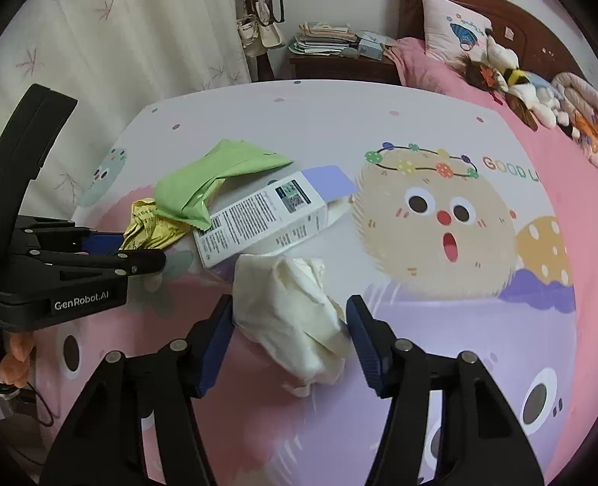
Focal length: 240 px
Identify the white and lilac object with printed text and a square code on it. It is a small cardboard box, like product packaging.
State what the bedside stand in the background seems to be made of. It seems to be made of dark brown wood.
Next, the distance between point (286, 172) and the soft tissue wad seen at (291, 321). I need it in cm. 15.0
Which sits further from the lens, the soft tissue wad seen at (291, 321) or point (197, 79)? point (197, 79)
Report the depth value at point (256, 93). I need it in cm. 30.4
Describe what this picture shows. Black robot grippers are at a table with a cartoon-patterned top holding a few small items, with a pink bed and a curtain in the background.
